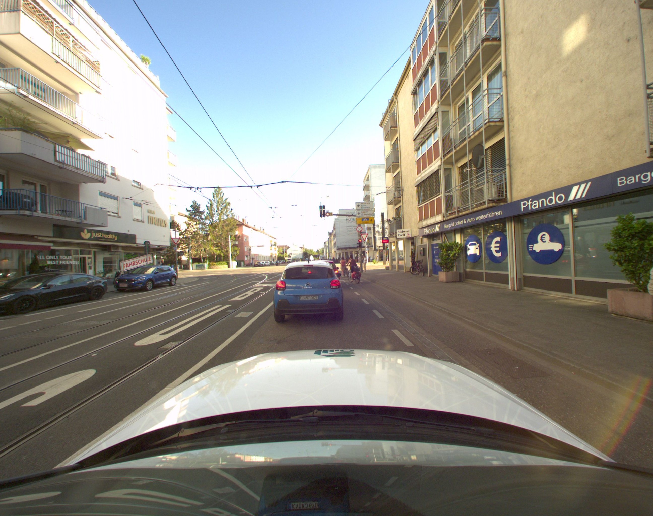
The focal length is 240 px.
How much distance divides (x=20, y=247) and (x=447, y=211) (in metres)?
20.1

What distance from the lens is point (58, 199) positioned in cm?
1508

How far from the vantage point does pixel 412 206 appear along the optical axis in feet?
55.9

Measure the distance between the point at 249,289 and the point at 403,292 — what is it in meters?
7.67

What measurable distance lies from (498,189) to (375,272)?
12424mm

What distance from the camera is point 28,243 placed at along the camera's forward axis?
38.6ft

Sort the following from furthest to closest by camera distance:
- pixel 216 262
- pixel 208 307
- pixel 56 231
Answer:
pixel 216 262, pixel 56 231, pixel 208 307

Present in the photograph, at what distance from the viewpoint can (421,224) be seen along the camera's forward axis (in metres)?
14.2

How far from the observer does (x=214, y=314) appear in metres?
6.97

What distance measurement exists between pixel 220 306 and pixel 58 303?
8.05 metres

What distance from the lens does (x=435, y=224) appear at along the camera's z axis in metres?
12.7

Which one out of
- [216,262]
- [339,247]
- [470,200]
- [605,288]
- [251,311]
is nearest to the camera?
[605,288]

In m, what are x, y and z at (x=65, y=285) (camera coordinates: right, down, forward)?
(-11.57, 1.23, 10.64)

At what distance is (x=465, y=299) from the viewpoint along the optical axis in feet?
24.0

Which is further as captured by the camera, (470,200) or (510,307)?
(470,200)

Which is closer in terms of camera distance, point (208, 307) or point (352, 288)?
point (208, 307)

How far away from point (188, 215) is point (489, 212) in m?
65.3

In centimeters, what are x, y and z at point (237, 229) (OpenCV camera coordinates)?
(-2658, -769, 6966)

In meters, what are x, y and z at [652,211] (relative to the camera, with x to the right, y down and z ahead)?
(6.30, -0.88, 4.79)

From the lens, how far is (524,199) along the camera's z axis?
23.6ft

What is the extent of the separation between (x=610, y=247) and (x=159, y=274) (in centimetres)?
2040

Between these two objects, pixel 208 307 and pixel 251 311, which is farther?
pixel 208 307

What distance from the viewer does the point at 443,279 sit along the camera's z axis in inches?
449
